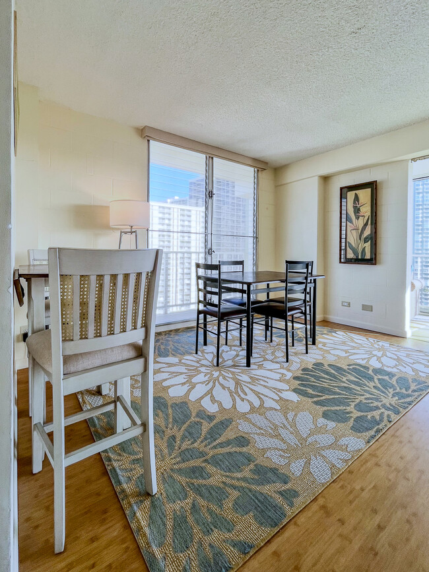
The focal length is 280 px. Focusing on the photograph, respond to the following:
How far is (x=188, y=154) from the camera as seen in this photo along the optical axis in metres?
3.95

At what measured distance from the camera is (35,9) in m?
1.80

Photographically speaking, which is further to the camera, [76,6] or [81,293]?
[76,6]

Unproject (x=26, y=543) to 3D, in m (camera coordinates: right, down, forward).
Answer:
(-0.66, 0.91, 0.99)

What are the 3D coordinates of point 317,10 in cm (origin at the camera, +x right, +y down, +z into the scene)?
(66, -176, 179)

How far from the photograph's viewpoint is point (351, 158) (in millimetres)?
3990

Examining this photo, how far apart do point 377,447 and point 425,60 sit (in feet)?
9.46

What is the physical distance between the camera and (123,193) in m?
3.41

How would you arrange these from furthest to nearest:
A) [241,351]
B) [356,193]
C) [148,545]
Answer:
[356,193], [241,351], [148,545]

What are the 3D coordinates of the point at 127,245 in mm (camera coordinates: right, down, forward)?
(-1073, -502, 3455)

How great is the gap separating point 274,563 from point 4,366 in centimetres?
104

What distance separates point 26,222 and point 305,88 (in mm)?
2892

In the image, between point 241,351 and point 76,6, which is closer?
point 76,6

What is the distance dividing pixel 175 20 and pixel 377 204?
3278 mm

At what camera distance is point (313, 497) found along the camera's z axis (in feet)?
3.88

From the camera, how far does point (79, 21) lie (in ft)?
6.21

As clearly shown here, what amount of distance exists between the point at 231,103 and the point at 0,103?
2.80 metres

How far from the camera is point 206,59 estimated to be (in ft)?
7.36

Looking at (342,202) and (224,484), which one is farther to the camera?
(342,202)

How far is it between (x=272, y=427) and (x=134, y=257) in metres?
1.29

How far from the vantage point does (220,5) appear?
1.77 m

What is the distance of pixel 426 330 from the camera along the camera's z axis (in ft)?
13.1

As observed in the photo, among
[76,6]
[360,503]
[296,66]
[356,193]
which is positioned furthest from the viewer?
[356,193]
